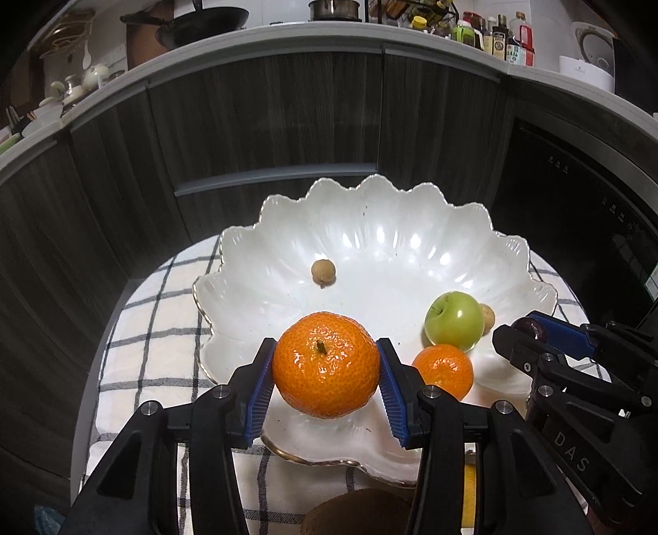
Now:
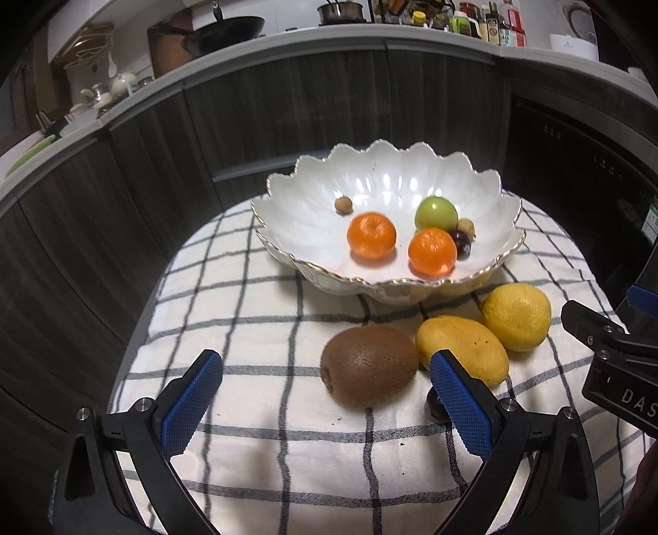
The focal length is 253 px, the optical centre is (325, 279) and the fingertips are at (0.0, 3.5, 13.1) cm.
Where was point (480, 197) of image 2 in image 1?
[501, 271]
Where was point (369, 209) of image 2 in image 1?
[354, 278]
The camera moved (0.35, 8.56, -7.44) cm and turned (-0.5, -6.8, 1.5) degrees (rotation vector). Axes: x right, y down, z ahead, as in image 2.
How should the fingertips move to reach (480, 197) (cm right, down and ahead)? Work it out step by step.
Match in image 1: (501, 271)
Lens distortion: large, but it mostly cancels out here
With the camera's turn undone = (501, 271) rotated by (0.5, 6.8, -1.5) degrees = (550, 262)
Parallax in x = 550 - 480 = 70 px
Pixels from centre = 550 - 325 = 225 px
Depth = (focal length * move right - pixels from centre * move ahead) / parallax = (253 * 0.35 - 225 * (-7.44)) / 70 = (88.55 - (-1674)) / 70 = 1762.55 / 70 = 25.2 cm
Right of the camera ~ 18.7 cm
Down from the camera ~ -9.8 cm
From the fingertips = (right, down, depth) - fingertips = (18.7, -9.8, 25.2) - (0.0, 3.5, 13.1) = (18.7, -13.3, 12.1) cm
Is that point where the fingertips would close? no
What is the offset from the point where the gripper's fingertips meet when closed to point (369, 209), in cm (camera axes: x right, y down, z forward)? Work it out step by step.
Match in image 1: (354, 278)
Lens distortion: small
With the camera's turn undone = (354, 278) rotated by (0.5, 6.8, -1.5) degrees = (385, 275)
Parallax in y = 275 - 209 = 66 px
Pixels from centre = 275 - 279 = -4 px
Depth = (focal length * move down - pixels from centre * move ahead) / parallax = (253 * 8.56 - (-4) * (-7.44)) / 66 = (2165.68 - 29.76) / 66 = 2135.92 / 66 = 32.4 cm
Right of the camera ~ 5.8 cm
Down from the camera ~ -9.3 cm
From the fingertips = (right, down, depth) - fingertips = (5.8, -9.3, 32.4) - (0.0, 3.5, 13.1) = (5.8, -12.8, 19.3) cm
Is that point where the fingertips would close? no
